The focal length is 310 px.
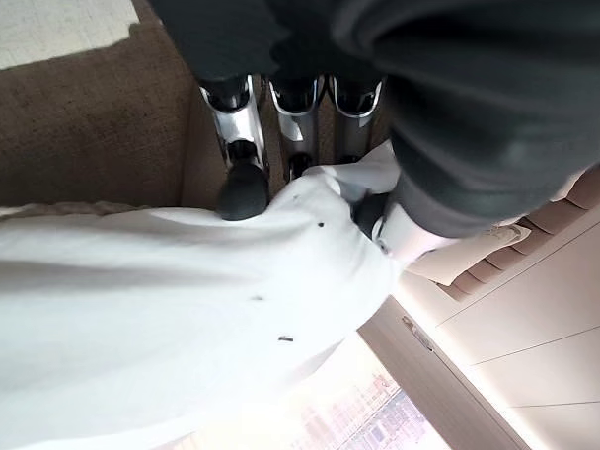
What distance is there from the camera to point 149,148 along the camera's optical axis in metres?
0.338

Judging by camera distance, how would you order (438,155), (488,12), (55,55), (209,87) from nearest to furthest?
1. (488,12)
2. (438,155)
3. (209,87)
4. (55,55)

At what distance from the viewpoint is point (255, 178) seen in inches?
5.28

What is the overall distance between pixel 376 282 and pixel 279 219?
2.49 inches

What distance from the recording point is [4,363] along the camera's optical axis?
14.2 centimetres

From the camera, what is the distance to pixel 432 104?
0.068 meters

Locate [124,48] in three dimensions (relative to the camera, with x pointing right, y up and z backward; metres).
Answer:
(-0.146, 0.146, -0.273)

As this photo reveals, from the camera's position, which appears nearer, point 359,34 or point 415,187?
point 359,34

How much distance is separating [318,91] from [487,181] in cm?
8.9

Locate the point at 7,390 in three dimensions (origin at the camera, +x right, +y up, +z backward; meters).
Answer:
(-0.137, -0.077, -0.140)

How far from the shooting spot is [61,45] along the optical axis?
247 mm

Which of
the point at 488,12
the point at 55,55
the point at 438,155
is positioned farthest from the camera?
the point at 55,55

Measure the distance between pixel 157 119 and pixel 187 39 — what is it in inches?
10.88

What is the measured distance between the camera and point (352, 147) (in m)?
0.156

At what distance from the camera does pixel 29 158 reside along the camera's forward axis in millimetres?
281

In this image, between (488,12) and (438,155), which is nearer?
(488,12)

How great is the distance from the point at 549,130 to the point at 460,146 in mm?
16

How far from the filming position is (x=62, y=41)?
0.807 feet

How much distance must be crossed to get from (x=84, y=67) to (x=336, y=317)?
28.3 cm

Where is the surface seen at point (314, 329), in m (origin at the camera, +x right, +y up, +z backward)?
(0.008, -0.056, -0.160)

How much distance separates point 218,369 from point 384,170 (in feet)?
0.423

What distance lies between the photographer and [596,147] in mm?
66

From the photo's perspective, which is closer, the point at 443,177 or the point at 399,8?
the point at 399,8
